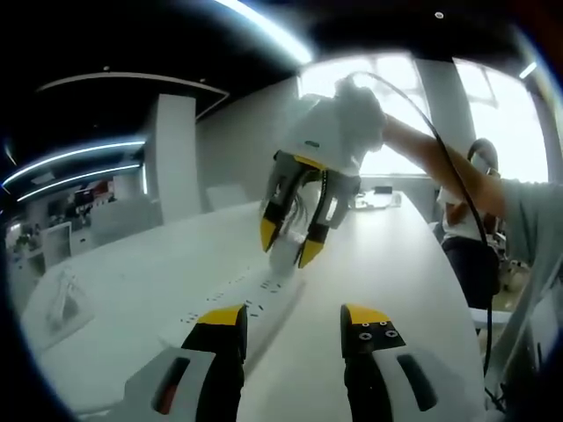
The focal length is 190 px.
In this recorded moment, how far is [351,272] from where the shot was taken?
276 mm

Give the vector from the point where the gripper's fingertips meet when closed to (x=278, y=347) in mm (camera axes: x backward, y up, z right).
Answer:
(-23, -72, -7)

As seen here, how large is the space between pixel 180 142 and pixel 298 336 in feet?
10.076

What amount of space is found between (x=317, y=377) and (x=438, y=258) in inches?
12.10

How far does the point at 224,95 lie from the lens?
243.1 centimetres

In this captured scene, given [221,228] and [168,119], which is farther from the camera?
[168,119]

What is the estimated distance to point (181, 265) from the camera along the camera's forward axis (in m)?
0.326

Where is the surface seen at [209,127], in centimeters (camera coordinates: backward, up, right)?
(-280.8, 165.4, -140.6)

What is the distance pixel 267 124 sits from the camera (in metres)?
2.401

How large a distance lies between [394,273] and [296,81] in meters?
2.691

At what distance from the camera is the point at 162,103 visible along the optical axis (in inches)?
75.50

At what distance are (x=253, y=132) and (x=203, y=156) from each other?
3.778ft

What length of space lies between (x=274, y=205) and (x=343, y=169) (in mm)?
111

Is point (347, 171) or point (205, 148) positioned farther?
point (205, 148)

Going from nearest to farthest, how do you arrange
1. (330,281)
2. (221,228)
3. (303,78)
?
(330,281), (221,228), (303,78)

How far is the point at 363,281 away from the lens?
0.246m

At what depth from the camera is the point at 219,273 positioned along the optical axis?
0.298m

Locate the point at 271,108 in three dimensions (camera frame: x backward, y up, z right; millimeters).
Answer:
(-2315, 1591, -247)

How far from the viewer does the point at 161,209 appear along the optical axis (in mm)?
2231

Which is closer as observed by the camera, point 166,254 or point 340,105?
point 340,105

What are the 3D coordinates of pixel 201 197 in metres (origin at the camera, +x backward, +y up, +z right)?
(-2.912, 0.382, -1.494)

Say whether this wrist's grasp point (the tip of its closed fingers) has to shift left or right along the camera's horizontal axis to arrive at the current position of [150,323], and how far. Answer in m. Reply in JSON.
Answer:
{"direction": "left", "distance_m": 0.171}

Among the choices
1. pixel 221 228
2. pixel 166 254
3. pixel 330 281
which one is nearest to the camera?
pixel 330 281

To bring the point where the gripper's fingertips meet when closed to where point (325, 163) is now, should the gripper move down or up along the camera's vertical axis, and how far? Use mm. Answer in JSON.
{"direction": "up", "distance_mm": 91}

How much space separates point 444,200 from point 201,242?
121.4cm

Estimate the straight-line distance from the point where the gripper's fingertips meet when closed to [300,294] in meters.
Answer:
0.121

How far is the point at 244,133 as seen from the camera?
8.450 ft
